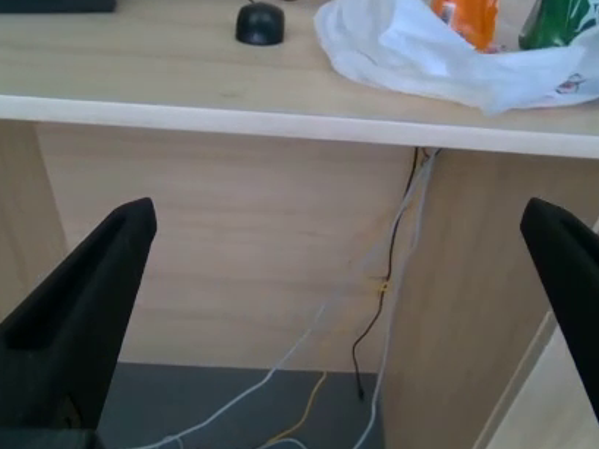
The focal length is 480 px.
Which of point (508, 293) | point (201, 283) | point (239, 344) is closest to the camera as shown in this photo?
point (508, 293)

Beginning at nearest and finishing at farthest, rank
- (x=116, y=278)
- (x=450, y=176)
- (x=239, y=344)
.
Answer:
(x=116, y=278) < (x=450, y=176) < (x=239, y=344)

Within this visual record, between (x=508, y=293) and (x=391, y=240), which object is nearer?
(x=508, y=293)

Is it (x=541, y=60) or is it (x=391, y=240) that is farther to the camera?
(x=391, y=240)

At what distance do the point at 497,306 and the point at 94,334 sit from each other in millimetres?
597

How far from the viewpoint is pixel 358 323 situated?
46.02 inches

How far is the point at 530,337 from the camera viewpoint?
52.8 centimetres

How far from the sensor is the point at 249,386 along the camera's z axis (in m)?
1.22

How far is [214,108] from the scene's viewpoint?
1.142 feet

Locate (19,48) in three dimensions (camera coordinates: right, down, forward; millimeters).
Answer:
(-249, -157, 433)

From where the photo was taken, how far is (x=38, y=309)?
0.290 feet

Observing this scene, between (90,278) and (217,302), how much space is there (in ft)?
3.51

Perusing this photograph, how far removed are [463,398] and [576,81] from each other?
0.49 metres

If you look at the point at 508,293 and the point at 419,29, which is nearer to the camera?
the point at 419,29

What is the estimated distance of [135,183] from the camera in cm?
95.2

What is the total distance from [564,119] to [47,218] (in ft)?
3.02

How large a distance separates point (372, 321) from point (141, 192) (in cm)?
61.2

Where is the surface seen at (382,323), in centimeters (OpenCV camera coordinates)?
(20.7, 24.5, 116.1)

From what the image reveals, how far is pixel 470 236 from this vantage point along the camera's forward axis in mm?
699

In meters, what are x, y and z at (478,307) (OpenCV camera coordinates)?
(0.253, 0.118, 0.666)

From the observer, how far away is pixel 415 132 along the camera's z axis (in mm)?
353

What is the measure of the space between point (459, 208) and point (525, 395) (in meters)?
0.30

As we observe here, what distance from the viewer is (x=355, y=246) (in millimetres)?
1023
